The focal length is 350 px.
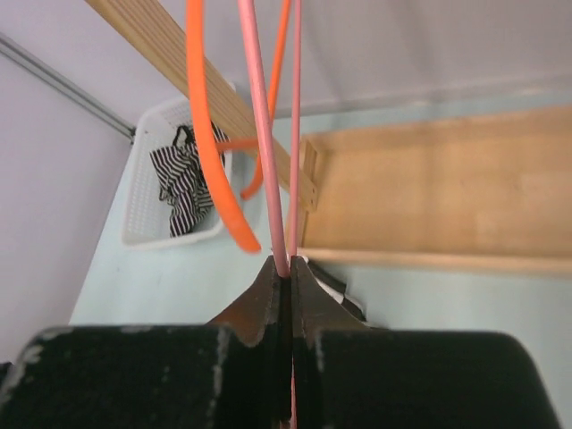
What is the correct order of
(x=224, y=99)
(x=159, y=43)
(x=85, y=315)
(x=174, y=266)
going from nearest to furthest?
(x=159, y=43)
(x=224, y=99)
(x=174, y=266)
(x=85, y=315)

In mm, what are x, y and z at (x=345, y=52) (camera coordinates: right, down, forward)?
(96, -286, 604)

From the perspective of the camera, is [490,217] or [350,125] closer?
[490,217]

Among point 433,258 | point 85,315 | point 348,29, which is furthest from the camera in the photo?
point 85,315

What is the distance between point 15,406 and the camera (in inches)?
1.19

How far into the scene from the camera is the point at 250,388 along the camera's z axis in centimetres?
4.7

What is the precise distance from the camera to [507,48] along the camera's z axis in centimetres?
54.0

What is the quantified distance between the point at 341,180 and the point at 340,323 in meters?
0.587

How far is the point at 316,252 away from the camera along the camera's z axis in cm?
56.4

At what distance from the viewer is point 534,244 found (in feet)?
1.583

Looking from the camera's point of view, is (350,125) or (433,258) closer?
(433,258)

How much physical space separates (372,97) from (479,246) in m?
0.358

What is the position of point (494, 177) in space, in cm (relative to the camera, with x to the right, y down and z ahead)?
(31.7, -6.1, 53.6)

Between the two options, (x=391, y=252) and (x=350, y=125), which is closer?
(x=391, y=252)

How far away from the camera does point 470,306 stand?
0.493 metres

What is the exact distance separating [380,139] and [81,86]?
2.442 feet

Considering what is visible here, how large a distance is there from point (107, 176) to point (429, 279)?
88.6 centimetres

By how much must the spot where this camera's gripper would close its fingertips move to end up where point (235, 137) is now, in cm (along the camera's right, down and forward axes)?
(-6.5, -11.4, 27.7)

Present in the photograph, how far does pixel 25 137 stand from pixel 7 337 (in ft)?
1.504

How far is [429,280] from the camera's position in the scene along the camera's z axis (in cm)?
52.8

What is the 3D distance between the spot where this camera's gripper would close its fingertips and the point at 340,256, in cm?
40.7

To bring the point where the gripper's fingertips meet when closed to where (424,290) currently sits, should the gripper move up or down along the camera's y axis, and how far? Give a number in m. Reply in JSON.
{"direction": "down", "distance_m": 0.095}

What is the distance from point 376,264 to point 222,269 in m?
0.308

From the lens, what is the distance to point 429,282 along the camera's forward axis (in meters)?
0.527

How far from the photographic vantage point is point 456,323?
1.615 feet

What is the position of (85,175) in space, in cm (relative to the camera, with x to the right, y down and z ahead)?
(-54.8, -11.0, 92.7)

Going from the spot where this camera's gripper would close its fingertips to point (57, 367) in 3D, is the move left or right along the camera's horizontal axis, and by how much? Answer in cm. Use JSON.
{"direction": "left", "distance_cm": 2.0}
